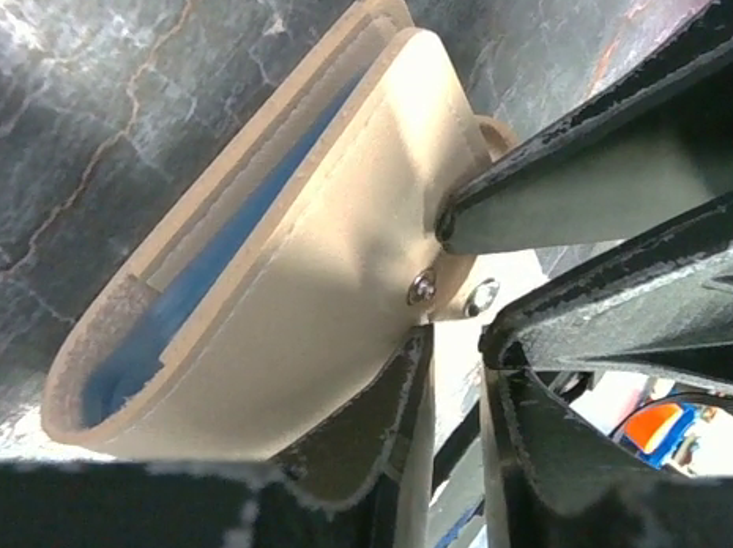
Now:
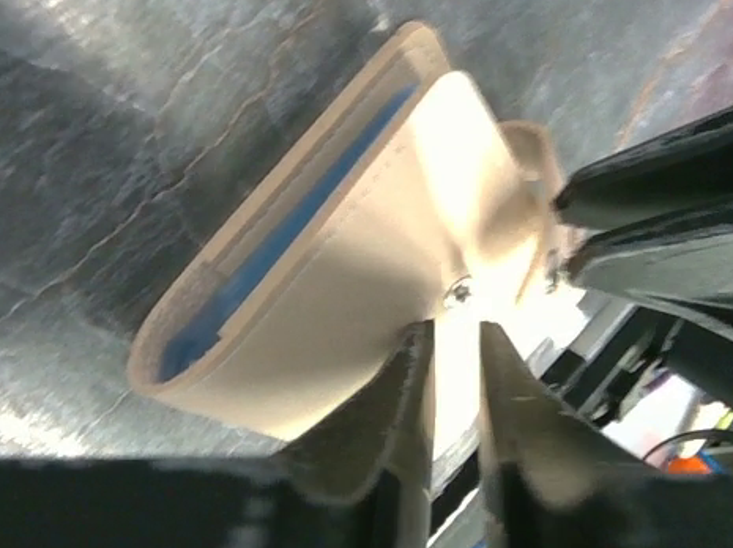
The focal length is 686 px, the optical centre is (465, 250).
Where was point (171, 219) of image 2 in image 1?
[20, 303]
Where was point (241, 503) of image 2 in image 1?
on the gripper
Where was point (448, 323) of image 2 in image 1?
hidden
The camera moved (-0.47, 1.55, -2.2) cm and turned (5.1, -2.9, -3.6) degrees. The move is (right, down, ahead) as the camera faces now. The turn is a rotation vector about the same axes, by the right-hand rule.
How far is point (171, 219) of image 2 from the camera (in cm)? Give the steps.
In image 1: (20, 303)
Lens distortion: small
Without the rotation = (20, 303) rotated by (-5.1, 2.9, 3.6) degrees = (60, 336)
Disparity in y = 336 − 219 = 117 px
Pixels from centre = 336 − 250 = 86 px
Depth = (focal length × move down − pixels from centre × move ahead) ÷ disparity = (686 × 1.55 − 86 × (-2.2)) ÷ 117 = (1063.3 − (-189.2)) ÷ 117 = 1252.5 ÷ 117 = 10.7 cm
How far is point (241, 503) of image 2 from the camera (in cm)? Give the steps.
In image 1: it moves with the camera, so can't triangulate
Depth by eye ≈ 3.3 cm
